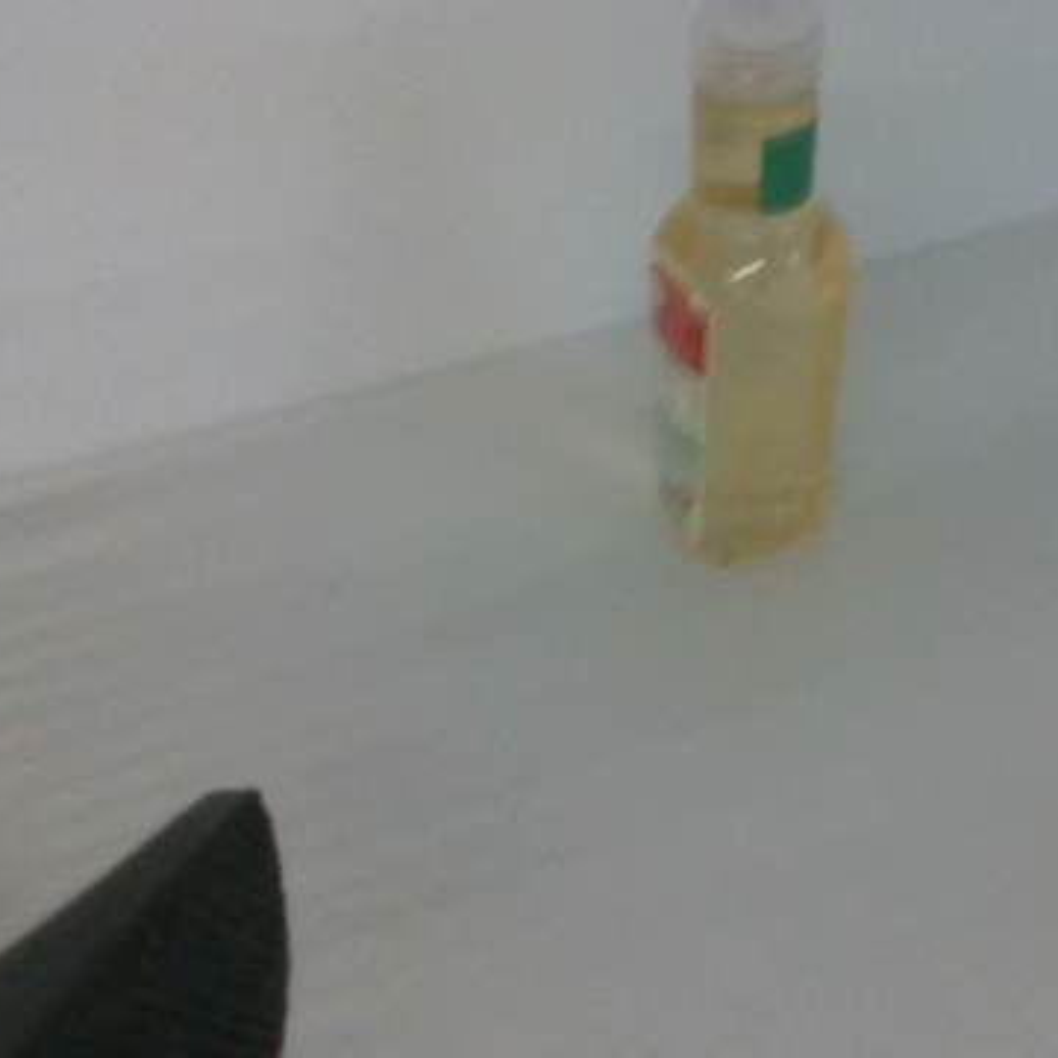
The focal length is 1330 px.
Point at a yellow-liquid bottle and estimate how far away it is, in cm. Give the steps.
Location: (753, 260)
Endpoints: (653, 282), (850, 282)
Apparent size = 850 − 653 = 197 px
Physical size ≈ 6.8 cm
Depth = focal length × physical size ÷ apparent size = 1330 × 6.8 ÷ 197 = 45.9 cm
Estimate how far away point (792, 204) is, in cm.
43.4
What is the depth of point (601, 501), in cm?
58.3
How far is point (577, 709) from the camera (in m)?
0.488
